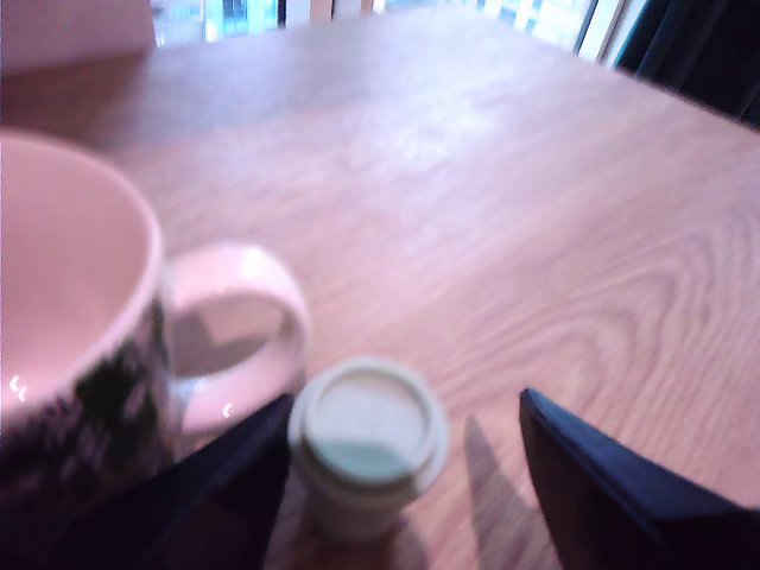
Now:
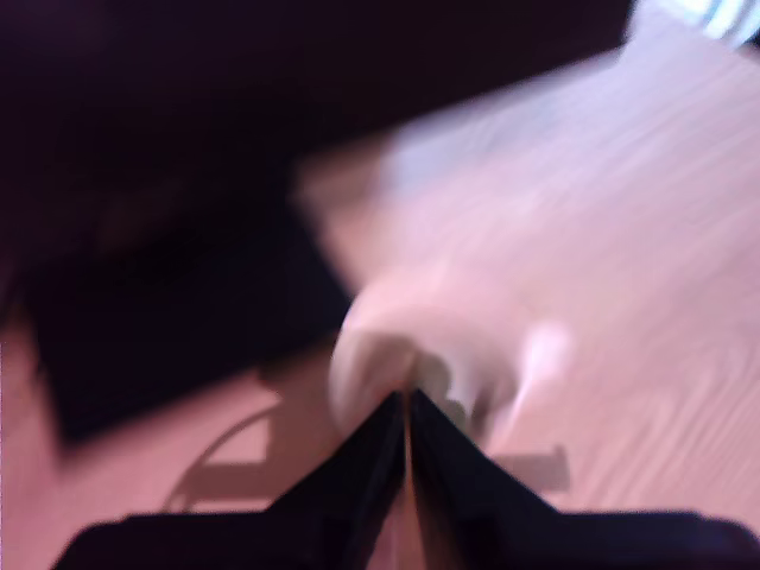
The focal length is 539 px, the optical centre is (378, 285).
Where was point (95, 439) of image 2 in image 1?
out of view
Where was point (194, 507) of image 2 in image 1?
out of view
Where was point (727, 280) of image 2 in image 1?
[558, 266]
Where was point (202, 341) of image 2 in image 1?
out of view
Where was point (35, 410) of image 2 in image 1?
out of view
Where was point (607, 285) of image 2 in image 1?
[395, 277]
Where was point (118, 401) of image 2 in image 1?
out of view
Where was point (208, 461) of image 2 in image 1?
out of view
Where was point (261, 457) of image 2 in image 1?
out of view
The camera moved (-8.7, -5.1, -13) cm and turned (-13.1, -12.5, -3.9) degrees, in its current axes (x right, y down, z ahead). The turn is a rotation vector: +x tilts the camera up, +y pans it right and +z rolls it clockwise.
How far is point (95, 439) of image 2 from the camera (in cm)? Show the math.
In image 1: out of view, so can't triangulate
Depth ≈ 27.8 cm
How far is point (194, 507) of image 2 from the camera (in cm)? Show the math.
In image 1: out of view, so can't triangulate
Depth ≈ 26.2 cm
